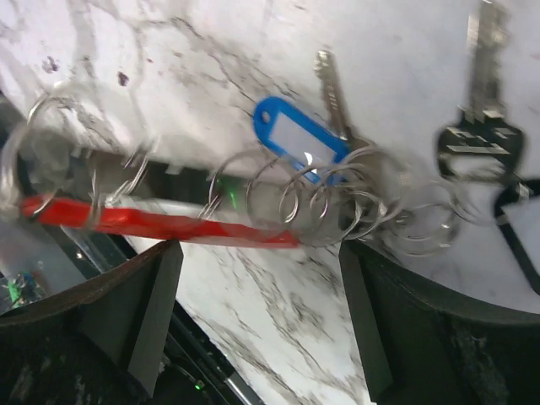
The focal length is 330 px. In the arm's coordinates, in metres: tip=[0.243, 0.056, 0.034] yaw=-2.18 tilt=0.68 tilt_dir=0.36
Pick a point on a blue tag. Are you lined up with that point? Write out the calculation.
Blue tag: at (299, 139)
Spot straight below the gripper: (267, 241)
Error right in the image: about 0.007 m
Error up in the image: about 0.045 m
Image right, in the arm's axes = (cos(yaw), sin(yaw)) = (cos(-2.18), sin(-2.18)) = (-0.572, -0.820)
Image up, in the arm's axes = (-sin(yaw), cos(yaw)) = (0.820, -0.572)
Move = error right * image right + error up * image up = 0.007 * (-0.572, -0.820) + 0.045 * (0.820, -0.572) = (0.033, -0.031) m
New position = tip + move = (0.243, 0.056) + (0.033, -0.031) = (0.276, 0.025) m
Length of the move = sqrt(0.033^2 + (-0.031)^2) = 0.045 m
Lined up (within 0.02 m)? 0.045 >= 0.02, so no
